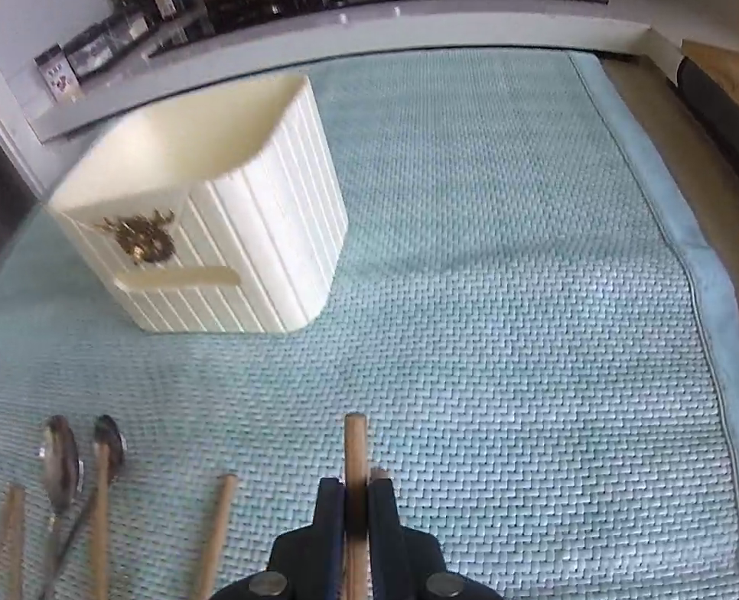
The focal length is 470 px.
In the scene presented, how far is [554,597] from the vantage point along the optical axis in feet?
0.572

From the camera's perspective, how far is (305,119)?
0.263 m

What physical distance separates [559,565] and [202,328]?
10.37 inches

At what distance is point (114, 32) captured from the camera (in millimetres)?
764

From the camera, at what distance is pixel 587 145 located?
395 millimetres

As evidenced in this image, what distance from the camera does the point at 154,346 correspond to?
32.0cm

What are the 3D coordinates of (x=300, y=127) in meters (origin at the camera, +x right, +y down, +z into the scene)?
(-0.038, -0.100, 0.256)

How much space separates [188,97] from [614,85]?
466 mm

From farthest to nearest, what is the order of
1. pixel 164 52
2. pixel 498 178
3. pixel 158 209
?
pixel 164 52 → pixel 498 178 → pixel 158 209

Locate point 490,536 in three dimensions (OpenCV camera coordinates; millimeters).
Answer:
(60, 112, 201)

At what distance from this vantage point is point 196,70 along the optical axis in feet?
2.022

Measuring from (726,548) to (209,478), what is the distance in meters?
0.291

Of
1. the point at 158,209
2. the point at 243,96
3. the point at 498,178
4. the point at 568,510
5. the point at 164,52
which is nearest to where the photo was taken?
the point at 568,510

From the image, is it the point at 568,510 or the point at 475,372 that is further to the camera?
the point at 475,372

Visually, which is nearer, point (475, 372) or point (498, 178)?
point (475, 372)

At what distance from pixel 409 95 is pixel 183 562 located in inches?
19.32

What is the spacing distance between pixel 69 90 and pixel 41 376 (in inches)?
26.25

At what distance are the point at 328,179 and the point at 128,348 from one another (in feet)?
0.639

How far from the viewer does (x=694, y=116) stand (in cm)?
41.2

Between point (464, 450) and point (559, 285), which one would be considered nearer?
point (464, 450)

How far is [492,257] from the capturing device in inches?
12.29

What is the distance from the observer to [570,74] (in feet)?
1.603

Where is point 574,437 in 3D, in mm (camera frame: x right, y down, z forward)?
(110, 70, 226)
